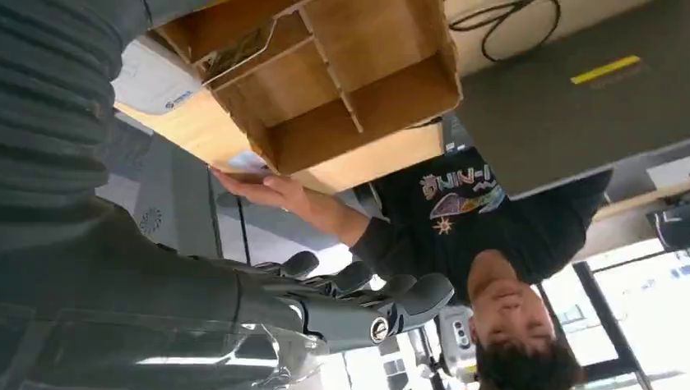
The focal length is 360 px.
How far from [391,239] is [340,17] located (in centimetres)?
64.9

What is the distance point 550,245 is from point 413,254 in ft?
1.045

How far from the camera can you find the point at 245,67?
0.926ft

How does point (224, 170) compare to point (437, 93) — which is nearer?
point (437, 93)

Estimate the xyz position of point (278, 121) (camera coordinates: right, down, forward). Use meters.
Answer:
(-0.070, -0.077, 0.373)

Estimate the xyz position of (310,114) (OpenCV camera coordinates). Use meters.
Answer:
(-0.035, -0.083, 0.368)

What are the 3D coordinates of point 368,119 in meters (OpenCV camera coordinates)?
(0.023, -0.073, 0.343)

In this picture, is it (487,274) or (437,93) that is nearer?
(437,93)

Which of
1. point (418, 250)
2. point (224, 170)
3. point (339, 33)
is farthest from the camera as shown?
point (418, 250)

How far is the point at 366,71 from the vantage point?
1.129ft

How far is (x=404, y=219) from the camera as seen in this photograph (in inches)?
37.46

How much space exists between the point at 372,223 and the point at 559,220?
1.444 feet

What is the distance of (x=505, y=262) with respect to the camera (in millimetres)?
833

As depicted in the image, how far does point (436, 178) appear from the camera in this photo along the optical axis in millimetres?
936

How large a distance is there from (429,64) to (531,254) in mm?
662

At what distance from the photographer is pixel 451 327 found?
176.4 centimetres

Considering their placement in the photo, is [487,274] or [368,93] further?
[487,274]

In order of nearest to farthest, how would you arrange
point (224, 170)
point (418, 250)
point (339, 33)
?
point (339, 33) → point (224, 170) → point (418, 250)

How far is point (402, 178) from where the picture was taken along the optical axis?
3.222 feet

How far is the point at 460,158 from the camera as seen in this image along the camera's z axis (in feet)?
3.090

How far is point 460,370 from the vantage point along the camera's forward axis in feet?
5.588

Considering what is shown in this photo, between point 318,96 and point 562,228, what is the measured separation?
73.4 cm

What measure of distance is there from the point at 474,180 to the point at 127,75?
80.3cm
